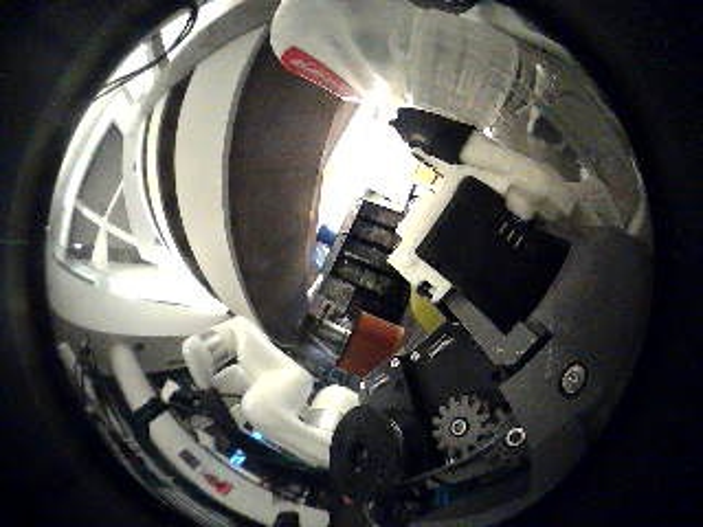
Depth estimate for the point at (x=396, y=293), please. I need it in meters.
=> Maybe 3.594 m.
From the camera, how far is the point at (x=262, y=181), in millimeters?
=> The point at (x=262, y=181) sits about 1634 mm away.
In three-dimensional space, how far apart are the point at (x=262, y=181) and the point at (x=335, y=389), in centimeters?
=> 200.5 cm or so.
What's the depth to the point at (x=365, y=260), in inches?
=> The point at (x=365, y=260) sits about 143.6 in away.
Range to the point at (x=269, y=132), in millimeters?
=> 1332 mm, roughly.
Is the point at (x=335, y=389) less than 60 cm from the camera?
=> Yes.
